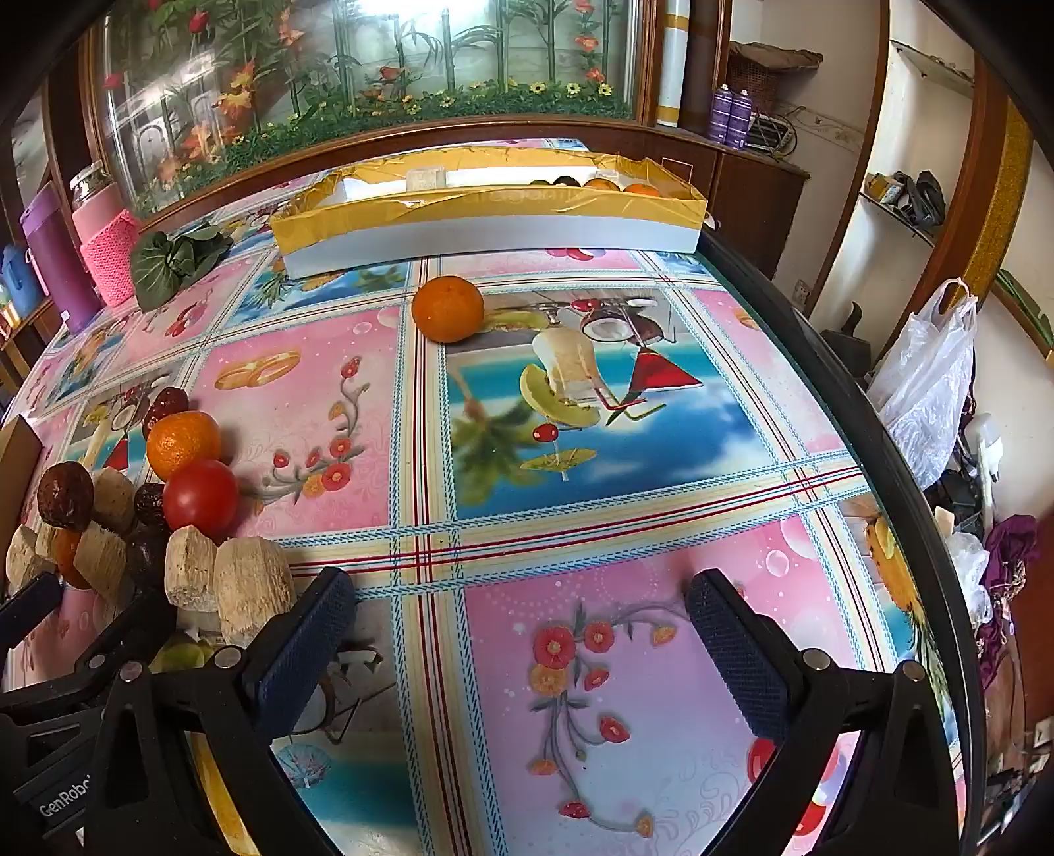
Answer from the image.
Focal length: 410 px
1. The tangerine located at (448, 304) width?
a: 2.1 cm b: 3.2 cm
b
2. quick check: the long yellow-lined box located at (356, 218) or the tangerine located at (448, 304) closer to cam?
a: the tangerine b: the long yellow-lined box
a
